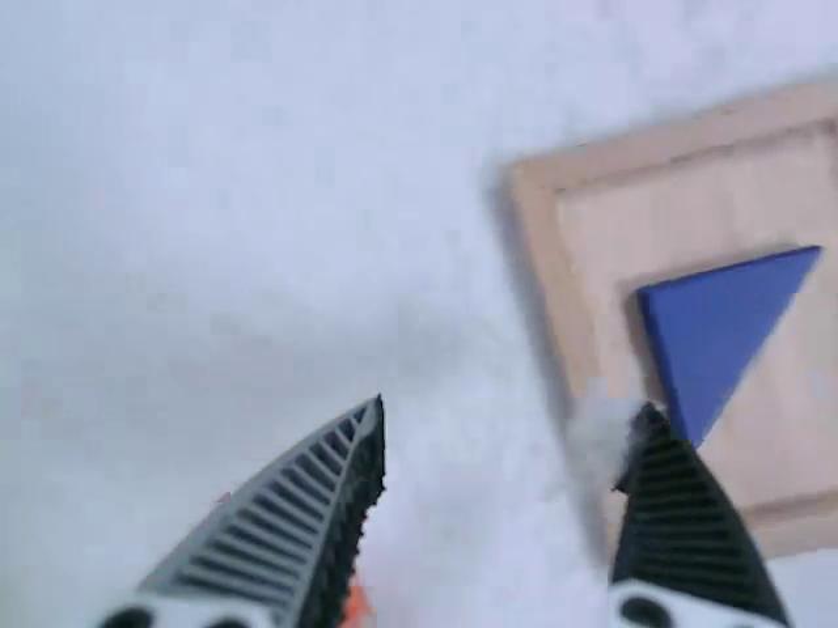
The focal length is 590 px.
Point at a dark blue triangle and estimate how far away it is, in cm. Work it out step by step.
Pixel: (711, 319)
Opposite edges: (658, 284), (758, 347)
Apparent span = √((758 - 658)² + (347 - 284)²) = 118 px
Physical span ≈ 3.2 cm
Depth = focal length × physical span / apparent span = 590 × 3.2 / 118 = 16.0 cm
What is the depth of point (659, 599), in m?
0.077
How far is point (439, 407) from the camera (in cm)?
16.9
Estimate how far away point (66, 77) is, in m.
0.168
